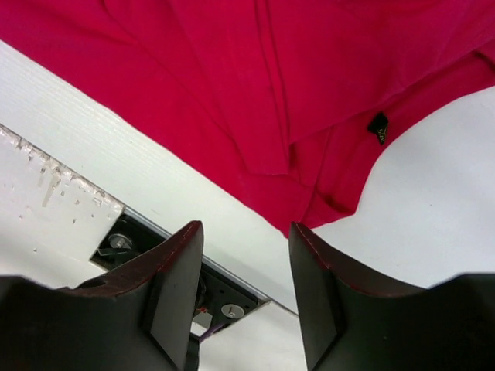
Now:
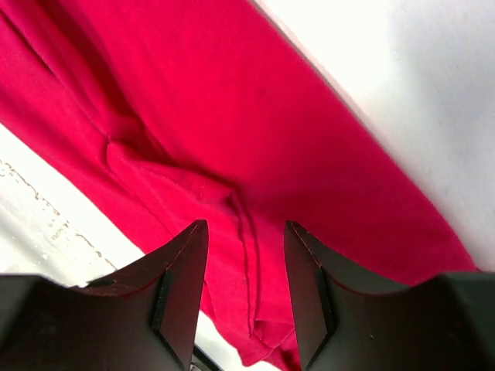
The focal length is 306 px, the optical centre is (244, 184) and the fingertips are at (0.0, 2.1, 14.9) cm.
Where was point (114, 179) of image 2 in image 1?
[112, 34]
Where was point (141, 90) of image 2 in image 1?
out of view
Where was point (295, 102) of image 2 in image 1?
out of view
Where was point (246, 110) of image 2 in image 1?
out of view
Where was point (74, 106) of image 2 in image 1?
out of view
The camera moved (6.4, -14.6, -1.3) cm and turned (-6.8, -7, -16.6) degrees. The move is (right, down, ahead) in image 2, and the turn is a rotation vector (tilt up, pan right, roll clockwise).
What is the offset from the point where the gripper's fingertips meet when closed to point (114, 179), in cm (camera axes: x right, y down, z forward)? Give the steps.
Same point in image 1: (112, 34)
Lens distortion: small
Without the rotation = (112, 34) rotated by (6.8, 7, 16.6) degrees = (200, -35)
Parallax in y = -35 - 179 = -214 px
Pixels from centre = -35 - 184 = -219 px
Depth = (focal length * move down - pixels from centre * move ahead) / parallax = (306 * (-14.6) - (-219) * (-1.3)) / (-214) = (-4467.6 - 284.7) / (-214) = -4752.3 / (-214) = 22.2 cm
Right of the camera ≈ -9.6 cm
Down from the camera ≈ -0.3 cm
Offset = (right, down, depth) - fingertips = (-9.6, -0.3, 22.2) - (0.0, 2.1, 14.9) = (-9.6, -2.4, 7.3) cm
Between the fingers? no
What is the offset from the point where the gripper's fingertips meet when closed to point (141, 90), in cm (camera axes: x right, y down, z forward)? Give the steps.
Same point in image 1: out of view, so can't triangulate
Depth by eye ≈ 16.5 cm
Right of the camera = (x - centre x) * depth / focal length = (141 - 244) * 16.5 / 306 = -5.6 cm
Down from the camera = (y - centre y) * depth / focal length = (90 - 184) * 16.5 / 306 = -5.1 cm
Offset = (right, down, depth) - fingertips = (-5.6, -5.1, 16.5) - (0.0, 2.1, 14.9) = (-5.6, -7.2, 1.6) cm
Between the fingers? no
